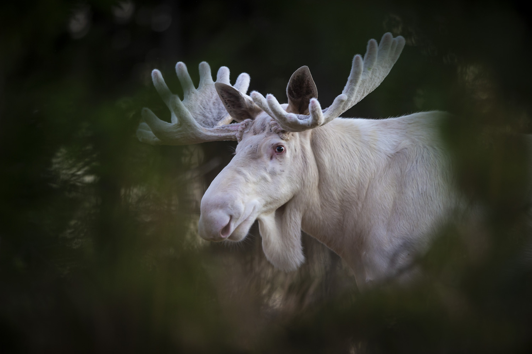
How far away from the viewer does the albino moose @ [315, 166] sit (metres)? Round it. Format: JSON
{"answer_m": 2.9}
